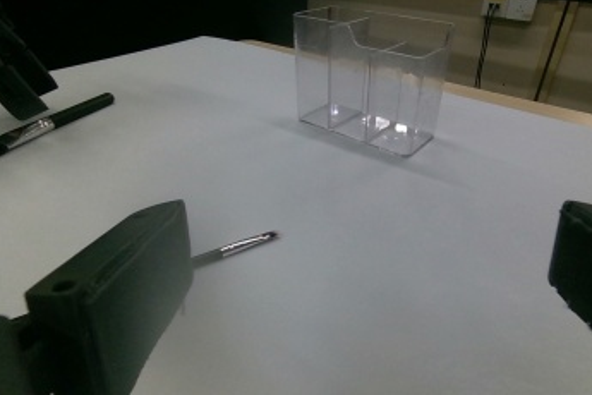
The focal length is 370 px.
The box is approximately 13 centimetres in width.
From the viewpoint of this photo, the box is 29 centimetres away.
